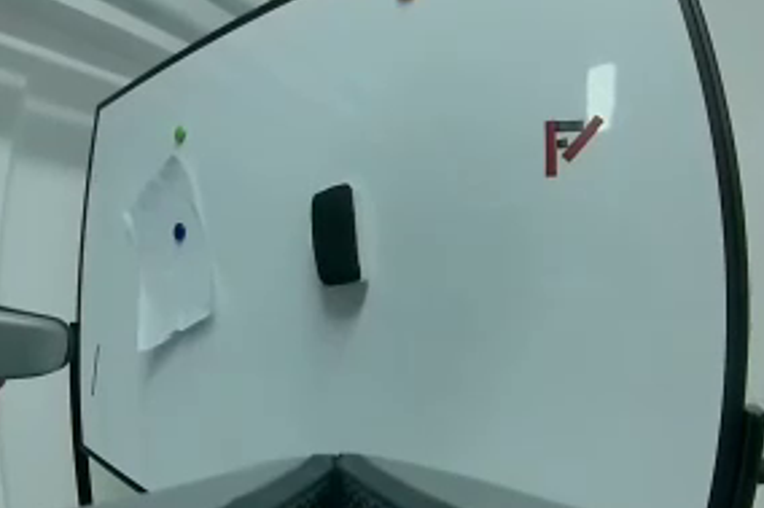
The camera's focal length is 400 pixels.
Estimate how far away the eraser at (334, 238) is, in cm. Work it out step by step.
Physical size ≈ 11.5 cm
Opposite edges: (330, 187), (339, 286)
Size in pixels = √((339 − 330)² + (286 − 187)²) = 99 px
Distance = focal length × physical size / size in pixels = 400 × 11.5 / 99 = 46.5 cm
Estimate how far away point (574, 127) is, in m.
0.35
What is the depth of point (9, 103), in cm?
92.6
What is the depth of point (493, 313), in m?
0.39
